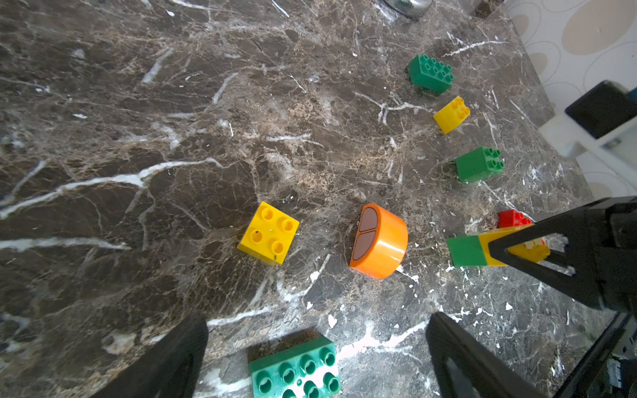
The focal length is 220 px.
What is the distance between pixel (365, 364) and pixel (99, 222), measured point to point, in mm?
232
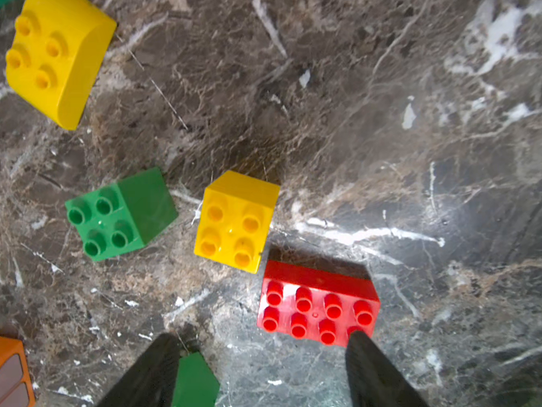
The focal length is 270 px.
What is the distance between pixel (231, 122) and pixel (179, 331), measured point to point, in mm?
141
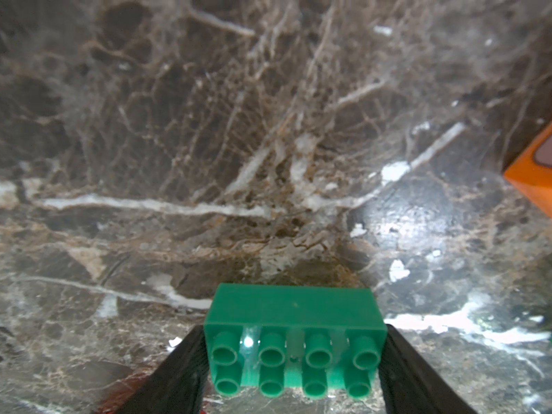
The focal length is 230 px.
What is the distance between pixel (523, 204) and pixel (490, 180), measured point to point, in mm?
17
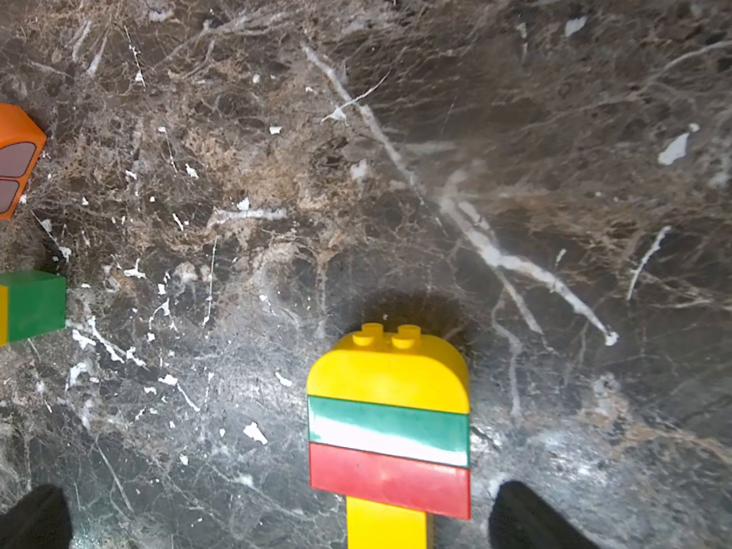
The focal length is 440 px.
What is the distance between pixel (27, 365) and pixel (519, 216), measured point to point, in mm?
311
